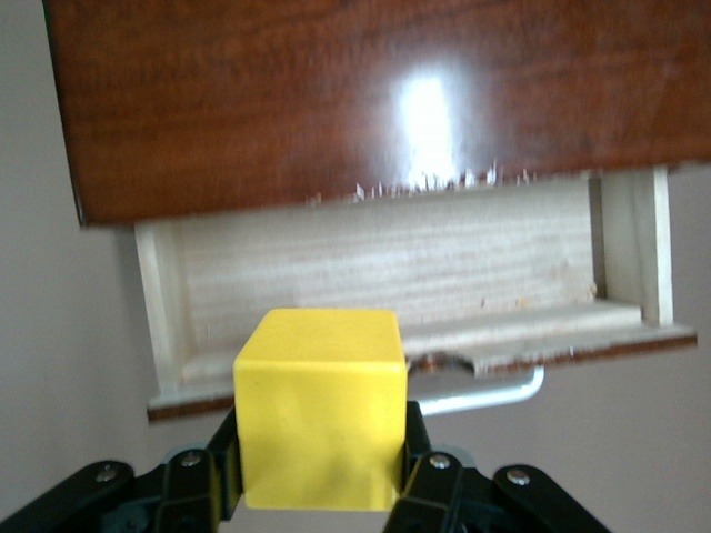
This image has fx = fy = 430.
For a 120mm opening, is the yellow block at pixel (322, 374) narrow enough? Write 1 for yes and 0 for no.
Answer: 1
